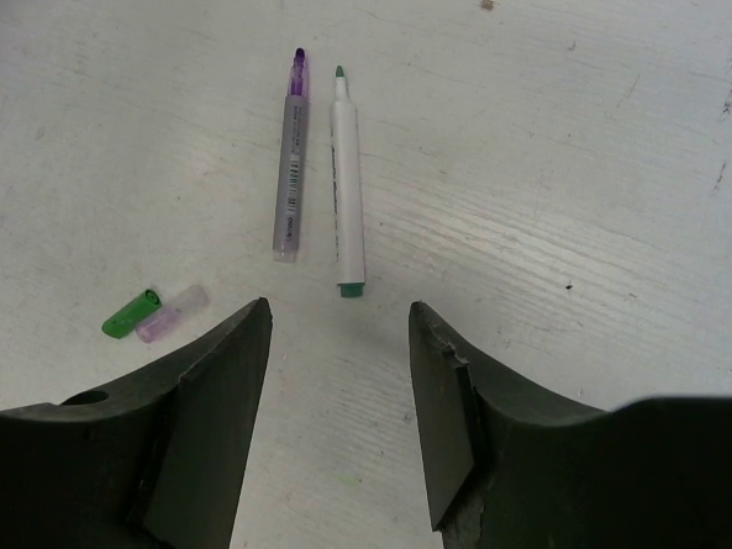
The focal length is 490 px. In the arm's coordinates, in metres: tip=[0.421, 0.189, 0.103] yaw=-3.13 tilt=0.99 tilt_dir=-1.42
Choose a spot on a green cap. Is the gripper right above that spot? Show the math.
Green cap: pixel (351, 290)
Where the gripper would land: (382, 309)
Error right in the image ≈ -0.014 m
Error up in the image ≈ 0.009 m
Image right, in the arm's axes = (cos(yaw), sin(yaw)) = (cos(-3.13), sin(-3.13)) = (-1.000, -0.012)
Image up, in the arm's axes = (-sin(yaw), cos(yaw)) = (0.012, -1.000)
Move = error right × image right + error up × image up = -0.014 × (-1.000, -0.012) + 0.009 × (0.012, -1.000) = (0.014, -0.009) m
Target = tip + move = (0.421, 0.189) + (0.014, -0.009) = (0.435, 0.180) m
Length of the move = √(0.014² + (-0.009)²) = 0.017 m
Lined up (within 0.02 m)? 0.017 < 0.02, so yes
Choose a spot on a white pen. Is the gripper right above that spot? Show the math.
White pen: pixel (348, 206)
Where the gripper would land: (382, 309)
Error right in the image ≈ -0.015 m
Error up in the image ≈ 0.049 m
Image right, in the arm's axes = (cos(yaw), sin(yaw)) = (cos(-3.13), sin(-3.13)) = (-1.000, -0.012)
Image up, in the arm's axes = (-sin(yaw), cos(yaw)) = (0.012, -1.000)
Move = error right × image right + error up × image up = -0.015 × (-1.000, -0.012) + 0.049 × (0.012, -1.000) = (0.016, -0.049) m
Target = tip + move = (0.421, 0.189) + (0.016, -0.049) = (0.437, 0.140) m
Length of the move = √(0.016² + (-0.049)²) = 0.052 m
Lined up (within 0.02 m)? 0.052 ≥ 0.02, so no
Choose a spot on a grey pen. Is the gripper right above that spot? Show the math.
Grey pen: pixel (296, 105)
Where the gripper would land: (382, 309)
Error right in the image ≈ -0.040 m
Error up in the image ≈ 0.099 m
Image right, in the arm's axes = (cos(yaw), sin(yaw)) = (cos(-3.13), sin(-3.13)) = (-1.000, -0.012)
Image up, in the arm's axes = (-sin(yaw), cos(yaw)) = (0.012, -1.000)
Move = error right × image right + error up × image up = -0.040 × (-1.000, -0.012) + 0.099 × (0.012, -1.000) = (0.041, -0.099) m
Target = tip + move = (0.421, 0.189) + (0.041, -0.099) = (0.462, 0.090) m
Length of the move = √(0.041² + (-0.099)²) = 0.107 m
Lined up (within 0.02 m)? 0.107 ≥ 0.02, so no
